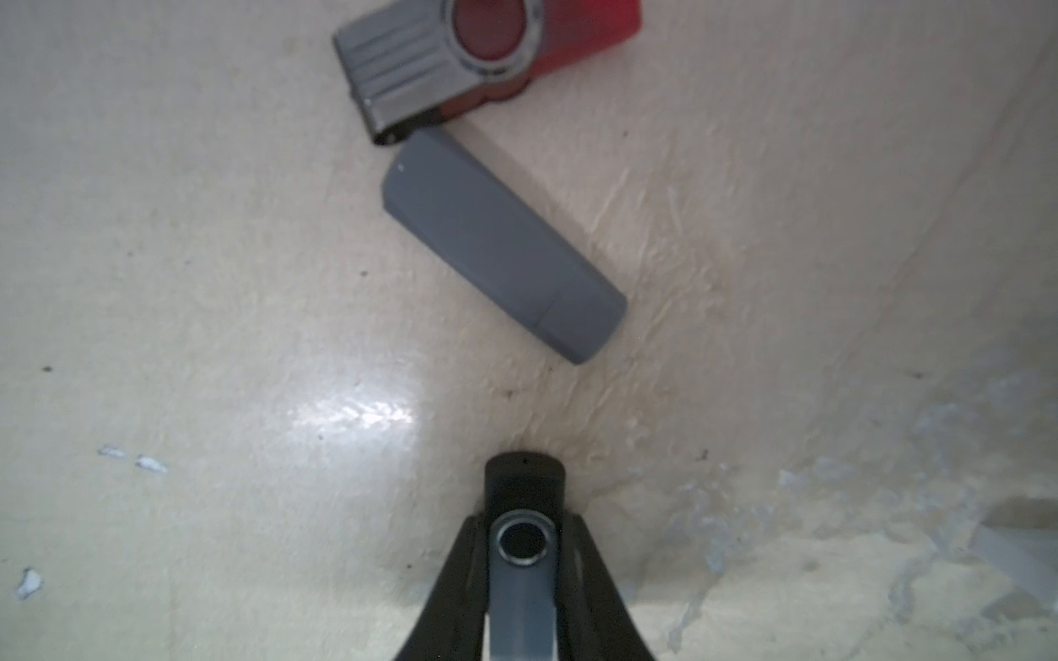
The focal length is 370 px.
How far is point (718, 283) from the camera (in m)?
0.09
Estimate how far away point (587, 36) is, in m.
0.07
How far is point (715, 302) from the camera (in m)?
0.09
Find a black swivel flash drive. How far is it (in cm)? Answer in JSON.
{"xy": [525, 485], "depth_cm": 8.7}
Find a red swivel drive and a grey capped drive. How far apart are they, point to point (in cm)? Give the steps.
Red swivel drive: at (487, 58), depth ≈ 6.7 cm
Grey capped drive: at (502, 247), depth ≈ 7.6 cm
Offset in the image plane ≈ 3.0 cm
Depth offset = 7.6 - 6.7 = 0.9 cm
Total distance = √(offset in the image plane² + depth offset²) = √(3.0² + 0.9²) = 3.1 cm
